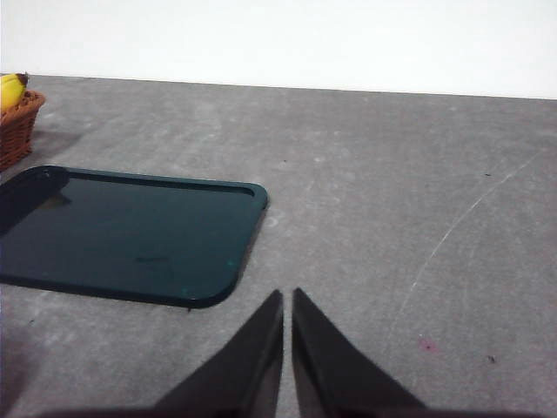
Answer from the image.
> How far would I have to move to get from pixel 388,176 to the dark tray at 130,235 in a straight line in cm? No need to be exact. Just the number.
27
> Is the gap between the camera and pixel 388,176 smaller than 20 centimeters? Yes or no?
No
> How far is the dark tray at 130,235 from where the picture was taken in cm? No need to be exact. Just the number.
34
